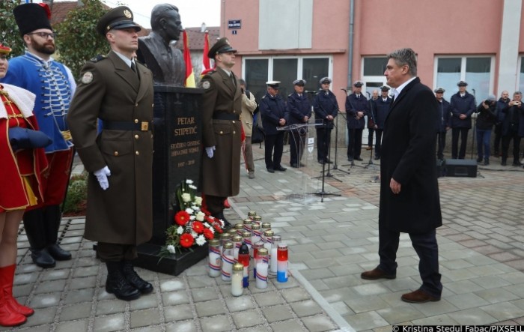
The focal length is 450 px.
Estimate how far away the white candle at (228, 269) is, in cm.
399.8
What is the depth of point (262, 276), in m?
3.88
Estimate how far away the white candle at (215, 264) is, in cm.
411.7
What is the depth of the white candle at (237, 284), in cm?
372.5
